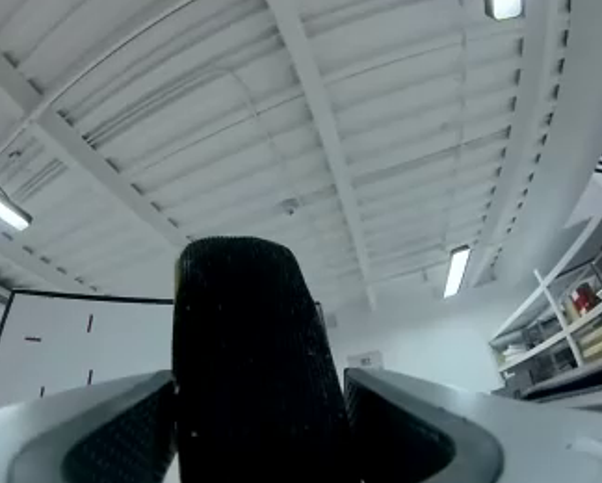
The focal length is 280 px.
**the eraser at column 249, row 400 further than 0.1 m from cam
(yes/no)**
no

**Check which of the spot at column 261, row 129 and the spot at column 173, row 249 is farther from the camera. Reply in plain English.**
The spot at column 173, row 249 is deeper.

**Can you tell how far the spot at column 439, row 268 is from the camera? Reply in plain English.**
The depth is 3.77 m.

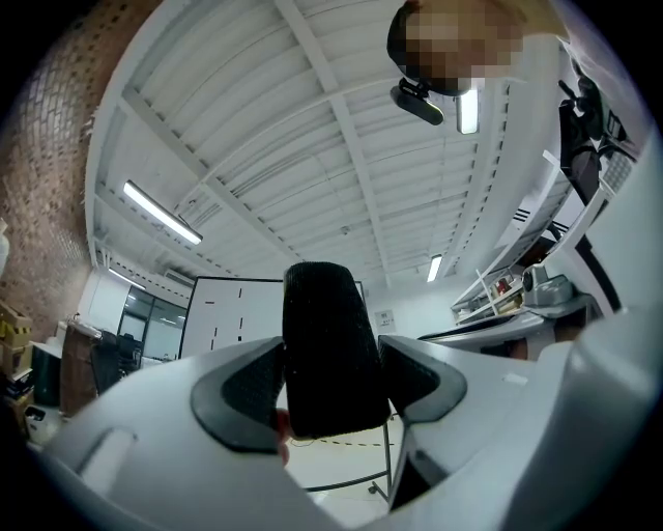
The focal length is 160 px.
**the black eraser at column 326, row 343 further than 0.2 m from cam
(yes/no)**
no

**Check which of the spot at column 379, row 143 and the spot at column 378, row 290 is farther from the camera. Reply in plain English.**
The spot at column 378, row 290 is deeper.

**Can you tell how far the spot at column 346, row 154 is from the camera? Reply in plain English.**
The depth is 1.41 m.

